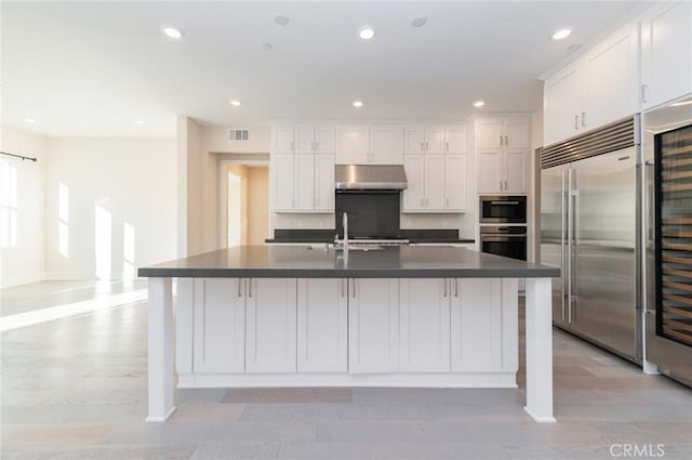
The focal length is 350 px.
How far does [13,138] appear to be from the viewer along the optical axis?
5922 millimetres

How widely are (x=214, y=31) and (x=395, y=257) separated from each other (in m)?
2.34

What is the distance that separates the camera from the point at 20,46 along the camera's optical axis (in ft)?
10.2

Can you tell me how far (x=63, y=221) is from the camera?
6.63 m

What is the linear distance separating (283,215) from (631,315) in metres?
4.42

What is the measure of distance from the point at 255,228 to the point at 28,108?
452 centimetres

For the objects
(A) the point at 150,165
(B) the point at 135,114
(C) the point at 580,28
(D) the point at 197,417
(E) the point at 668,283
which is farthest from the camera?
(A) the point at 150,165

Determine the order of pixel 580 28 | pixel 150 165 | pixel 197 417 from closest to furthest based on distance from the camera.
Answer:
1. pixel 197 417
2. pixel 580 28
3. pixel 150 165

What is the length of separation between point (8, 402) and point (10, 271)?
17.3ft

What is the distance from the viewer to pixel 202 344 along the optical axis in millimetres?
2252

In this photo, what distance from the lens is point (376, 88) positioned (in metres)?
4.05

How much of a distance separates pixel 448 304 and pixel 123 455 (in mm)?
1894

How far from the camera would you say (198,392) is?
2234 mm

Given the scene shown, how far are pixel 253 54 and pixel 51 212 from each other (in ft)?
19.4

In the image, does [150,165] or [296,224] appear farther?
[150,165]

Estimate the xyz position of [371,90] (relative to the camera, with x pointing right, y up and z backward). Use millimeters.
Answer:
(299, 1640, -4117)

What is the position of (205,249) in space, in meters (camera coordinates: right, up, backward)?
(-2.35, -0.33, -5.88)

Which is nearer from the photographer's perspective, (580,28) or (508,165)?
(580,28)

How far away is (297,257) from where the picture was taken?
7.55ft

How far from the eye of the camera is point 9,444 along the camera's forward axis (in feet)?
5.64

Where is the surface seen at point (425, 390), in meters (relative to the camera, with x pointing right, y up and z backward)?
(0.51, -1.03, -2.26)

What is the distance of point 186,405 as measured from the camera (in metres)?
2.08

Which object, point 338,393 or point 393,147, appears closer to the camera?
point 338,393
